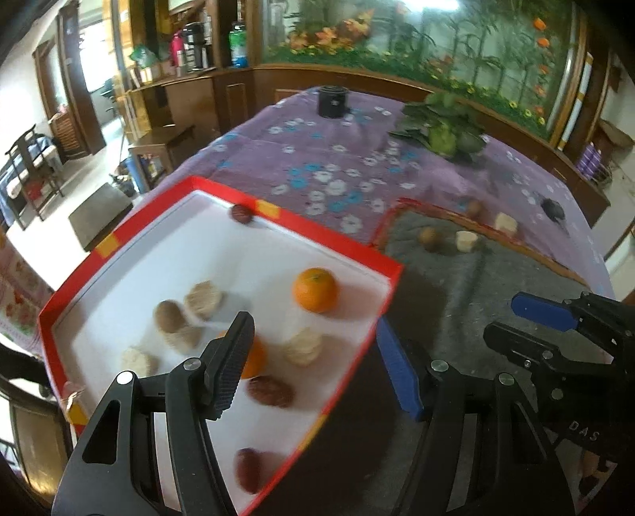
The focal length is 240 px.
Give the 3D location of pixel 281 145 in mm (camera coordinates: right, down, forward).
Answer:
(-54, -185, 364)

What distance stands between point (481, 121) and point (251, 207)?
135.5 centimetres

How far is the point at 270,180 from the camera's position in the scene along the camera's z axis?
0.304 metres

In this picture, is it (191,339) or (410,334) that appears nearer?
(191,339)

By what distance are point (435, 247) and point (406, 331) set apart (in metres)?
0.104

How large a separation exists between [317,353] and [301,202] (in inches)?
7.08

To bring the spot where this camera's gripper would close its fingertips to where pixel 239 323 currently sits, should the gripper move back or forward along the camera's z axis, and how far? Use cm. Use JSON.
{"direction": "back", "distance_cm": 2.7}

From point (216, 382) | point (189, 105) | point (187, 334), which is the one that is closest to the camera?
point (216, 382)

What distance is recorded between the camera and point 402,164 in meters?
0.343

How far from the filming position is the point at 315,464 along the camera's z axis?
11.8 cm

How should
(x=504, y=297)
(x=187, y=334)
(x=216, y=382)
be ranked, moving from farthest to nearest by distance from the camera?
1. (x=504, y=297)
2. (x=187, y=334)
3. (x=216, y=382)

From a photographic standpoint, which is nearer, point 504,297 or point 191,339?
point 191,339

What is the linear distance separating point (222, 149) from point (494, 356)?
1.447 feet

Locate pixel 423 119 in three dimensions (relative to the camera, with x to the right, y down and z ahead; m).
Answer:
(0.189, -0.244, 0.345)

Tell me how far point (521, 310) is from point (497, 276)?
0.330ft

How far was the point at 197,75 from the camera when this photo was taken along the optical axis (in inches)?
39.66

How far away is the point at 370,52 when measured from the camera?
0.924 metres

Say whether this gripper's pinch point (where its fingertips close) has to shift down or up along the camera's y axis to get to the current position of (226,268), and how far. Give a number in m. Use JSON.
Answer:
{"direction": "up", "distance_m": 0.026}

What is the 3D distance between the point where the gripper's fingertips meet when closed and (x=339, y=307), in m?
0.063

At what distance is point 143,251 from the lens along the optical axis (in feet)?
0.709

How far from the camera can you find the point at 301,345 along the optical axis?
0.153 meters

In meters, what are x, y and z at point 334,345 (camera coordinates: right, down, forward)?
(0.014, 0.062, 0.170)

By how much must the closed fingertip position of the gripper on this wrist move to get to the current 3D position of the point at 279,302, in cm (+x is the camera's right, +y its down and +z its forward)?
(-2.8, -0.1, 5.9)

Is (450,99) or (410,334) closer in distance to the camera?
(410,334)

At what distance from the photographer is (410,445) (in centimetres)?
12.5

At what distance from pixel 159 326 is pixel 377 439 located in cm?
16.5

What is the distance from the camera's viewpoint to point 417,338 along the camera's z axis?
0.177 meters
